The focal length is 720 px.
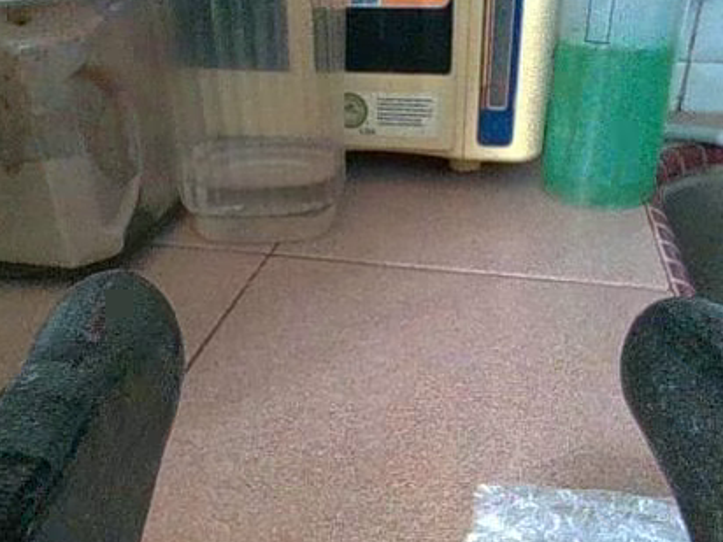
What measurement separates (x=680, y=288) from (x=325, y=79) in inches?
7.56

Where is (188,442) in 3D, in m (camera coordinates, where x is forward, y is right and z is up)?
(0.228, -0.056, -0.056)

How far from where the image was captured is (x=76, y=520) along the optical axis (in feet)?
0.215

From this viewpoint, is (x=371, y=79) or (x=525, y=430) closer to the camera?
(x=525, y=430)

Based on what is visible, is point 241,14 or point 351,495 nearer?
point 351,495

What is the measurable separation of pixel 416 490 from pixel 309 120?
0.691 feet

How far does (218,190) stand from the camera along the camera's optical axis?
349mm

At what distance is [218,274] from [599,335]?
0.167m

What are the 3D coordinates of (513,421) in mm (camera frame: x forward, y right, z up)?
(231, 50, -50)

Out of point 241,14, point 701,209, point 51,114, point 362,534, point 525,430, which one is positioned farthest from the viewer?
point 701,209

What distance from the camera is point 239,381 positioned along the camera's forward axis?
10.04 inches

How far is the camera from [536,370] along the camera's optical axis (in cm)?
25.4

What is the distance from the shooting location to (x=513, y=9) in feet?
1.119

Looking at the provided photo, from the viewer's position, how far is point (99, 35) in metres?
0.282

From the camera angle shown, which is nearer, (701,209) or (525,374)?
(525,374)

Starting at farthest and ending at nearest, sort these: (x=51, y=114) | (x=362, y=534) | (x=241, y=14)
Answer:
(x=241, y=14)
(x=51, y=114)
(x=362, y=534)

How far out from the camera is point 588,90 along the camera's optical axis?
0.347 metres

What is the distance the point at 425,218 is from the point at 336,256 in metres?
0.058

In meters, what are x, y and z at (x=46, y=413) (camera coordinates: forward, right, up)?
(0.069, -0.031, -0.014)

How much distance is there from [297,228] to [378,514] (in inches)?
7.06

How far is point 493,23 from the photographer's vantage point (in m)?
0.346

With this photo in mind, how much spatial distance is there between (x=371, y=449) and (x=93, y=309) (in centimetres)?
14.8

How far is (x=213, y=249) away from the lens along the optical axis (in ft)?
1.126
